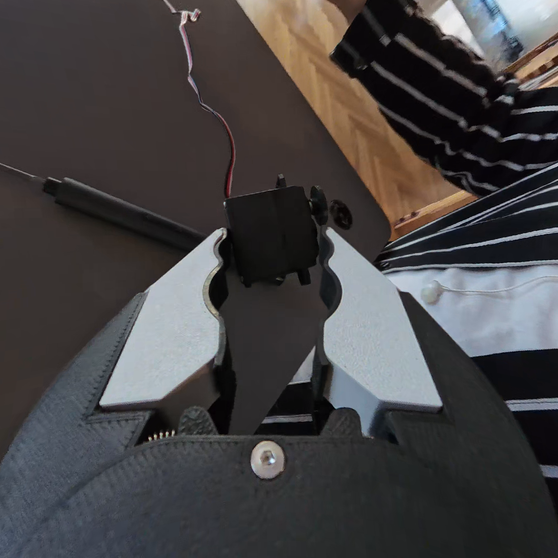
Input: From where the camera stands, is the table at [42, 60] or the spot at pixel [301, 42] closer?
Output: The table at [42, 60].
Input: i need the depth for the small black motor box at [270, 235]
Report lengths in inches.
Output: 5.3 in.
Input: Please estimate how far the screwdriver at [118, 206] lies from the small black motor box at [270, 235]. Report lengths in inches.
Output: 4.0 in.
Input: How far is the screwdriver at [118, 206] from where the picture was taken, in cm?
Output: 17.1 cm.
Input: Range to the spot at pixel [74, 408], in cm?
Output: 6.4 cm.
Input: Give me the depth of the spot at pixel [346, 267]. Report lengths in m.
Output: 0.104 m.
